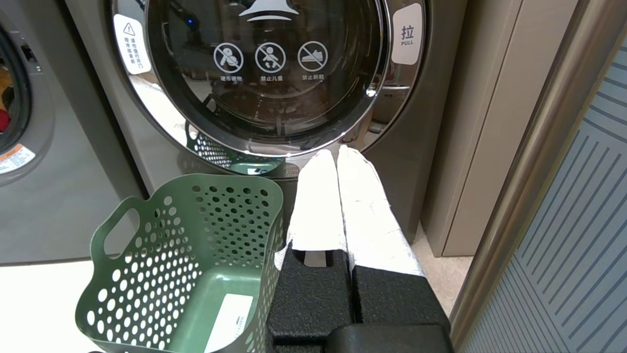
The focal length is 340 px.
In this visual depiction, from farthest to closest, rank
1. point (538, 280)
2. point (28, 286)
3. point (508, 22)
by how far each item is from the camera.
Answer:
point (28, 286) → point (508, 22) → point (538, 280)

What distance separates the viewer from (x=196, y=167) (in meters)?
0.748

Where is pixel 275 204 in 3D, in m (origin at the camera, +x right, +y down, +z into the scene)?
(-0.085, 0.061, 0.753)

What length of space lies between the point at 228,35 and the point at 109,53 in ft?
0.714

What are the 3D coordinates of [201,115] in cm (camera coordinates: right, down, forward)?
(-21.8, -11.9, 66.4)

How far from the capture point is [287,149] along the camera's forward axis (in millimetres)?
706

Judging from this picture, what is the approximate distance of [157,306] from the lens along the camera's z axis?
713 millimetres

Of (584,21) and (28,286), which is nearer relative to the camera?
(584,21)

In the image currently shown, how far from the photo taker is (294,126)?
682mm

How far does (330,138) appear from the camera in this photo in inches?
27.16

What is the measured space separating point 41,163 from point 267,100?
53.6cm

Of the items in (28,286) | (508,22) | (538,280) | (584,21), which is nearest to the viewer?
(584,21)

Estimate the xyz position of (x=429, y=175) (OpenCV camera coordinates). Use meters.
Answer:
(0.290, -0.002, 0.875)

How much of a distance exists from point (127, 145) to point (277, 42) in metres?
0.439

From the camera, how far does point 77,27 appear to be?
0.592 metres

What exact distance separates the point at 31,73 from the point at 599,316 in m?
0.925

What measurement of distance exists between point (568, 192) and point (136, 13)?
2.044 feet

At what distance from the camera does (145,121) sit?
0.682 metres

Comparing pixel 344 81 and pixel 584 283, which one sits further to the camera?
pixel 344 81

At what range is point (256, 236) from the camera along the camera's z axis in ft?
2.724

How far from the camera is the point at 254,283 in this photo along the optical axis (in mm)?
886

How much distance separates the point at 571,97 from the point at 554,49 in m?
0.406
